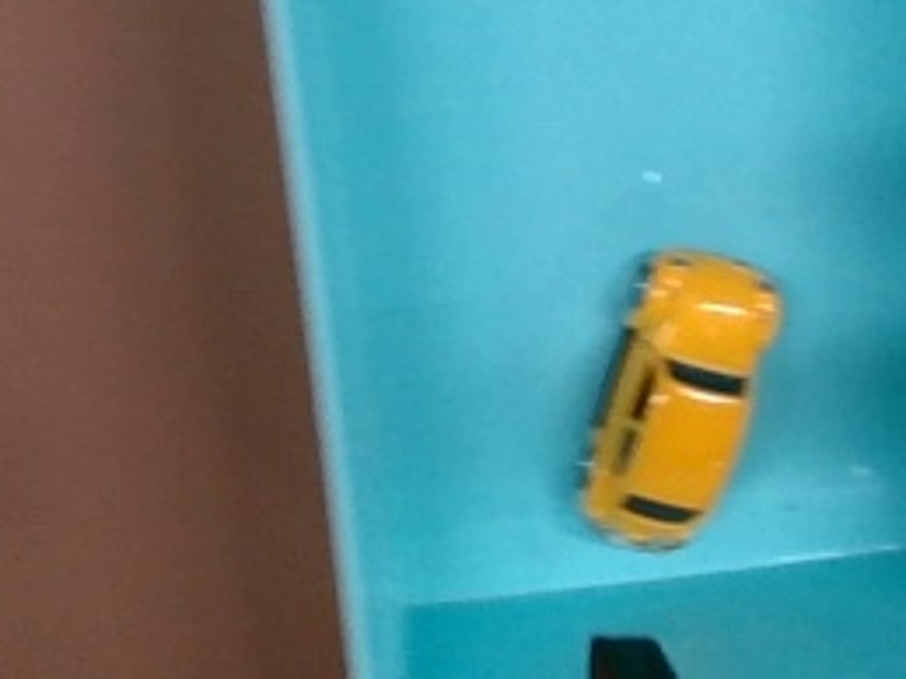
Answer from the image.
distance camera to the yellow beetle car ... 0.46 m
the yellow beetle car longest visible dimension ... 0.10 m
the yellow beetle car physical width ... 0.05 m
